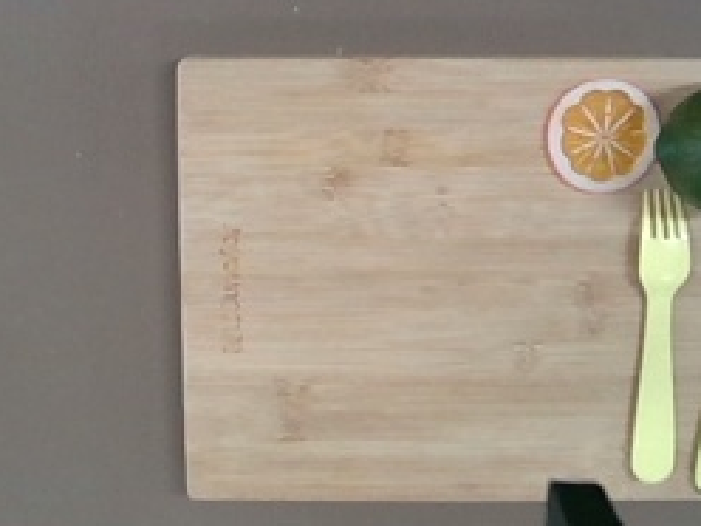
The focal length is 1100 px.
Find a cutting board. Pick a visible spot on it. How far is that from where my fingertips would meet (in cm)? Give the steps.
Where the fingertips would meet: pixel (234, 507), depth ≈ 16.4 cm
Cutting board: pixel (408, 309), depth ≈ 56.9 cm
Ahead = object depth − fingertip depth = 56.9 − 16.4 = 40.5 cm
Right of the fingertips ≈ 6.4 cm
Down from the fingertips ≈ 4.5 cm
Distance = √(ahead² + right² + down²) = √(40.5² + 6.4² + 4.5²) = 41.2 cm
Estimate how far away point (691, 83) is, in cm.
54.9
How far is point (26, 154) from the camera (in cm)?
57.4
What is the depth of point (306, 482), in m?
0.586
